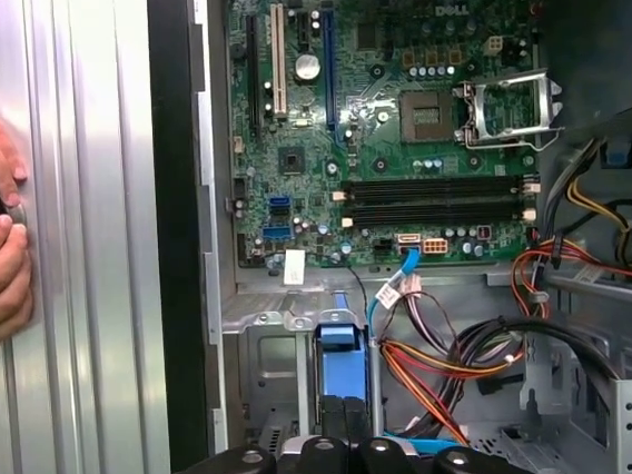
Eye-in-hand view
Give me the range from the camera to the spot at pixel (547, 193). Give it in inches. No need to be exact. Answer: 14
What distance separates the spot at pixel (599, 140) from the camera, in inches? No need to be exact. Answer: 13
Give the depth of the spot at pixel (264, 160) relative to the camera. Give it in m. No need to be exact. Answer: 0.36
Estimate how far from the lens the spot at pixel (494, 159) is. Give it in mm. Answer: 357
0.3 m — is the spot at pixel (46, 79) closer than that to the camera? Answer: No
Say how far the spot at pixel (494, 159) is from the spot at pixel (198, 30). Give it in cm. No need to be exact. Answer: 25
